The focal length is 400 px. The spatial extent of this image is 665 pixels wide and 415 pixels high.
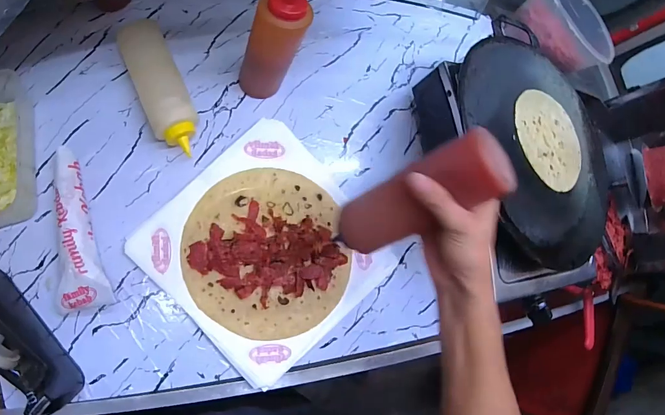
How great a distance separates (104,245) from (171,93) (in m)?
0.208

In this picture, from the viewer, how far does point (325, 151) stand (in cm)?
55.6

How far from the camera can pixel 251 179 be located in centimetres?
50.4

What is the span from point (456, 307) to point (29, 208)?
51.2cm

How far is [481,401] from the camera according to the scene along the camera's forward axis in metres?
0.339

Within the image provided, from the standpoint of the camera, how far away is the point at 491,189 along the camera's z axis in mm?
312

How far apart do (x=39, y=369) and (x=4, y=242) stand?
18.2 cm

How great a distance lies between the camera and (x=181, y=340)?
43.9 centimetres

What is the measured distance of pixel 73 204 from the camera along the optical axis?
0.396 metres

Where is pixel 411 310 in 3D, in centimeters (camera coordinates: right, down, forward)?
(11.8, 14.5, 56.0)

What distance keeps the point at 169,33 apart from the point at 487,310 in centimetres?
53.9

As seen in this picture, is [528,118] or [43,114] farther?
[528,118]

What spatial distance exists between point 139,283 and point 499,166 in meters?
0.412

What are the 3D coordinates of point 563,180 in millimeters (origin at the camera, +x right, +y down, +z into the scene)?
(352, -59, 532)

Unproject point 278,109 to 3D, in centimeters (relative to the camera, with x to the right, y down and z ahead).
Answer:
(-7.1, -14.1, 54.9)

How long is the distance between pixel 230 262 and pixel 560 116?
556 mm

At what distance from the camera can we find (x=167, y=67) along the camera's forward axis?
1.490 ft

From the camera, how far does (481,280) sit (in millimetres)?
338

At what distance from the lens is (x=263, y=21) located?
393 millimetres
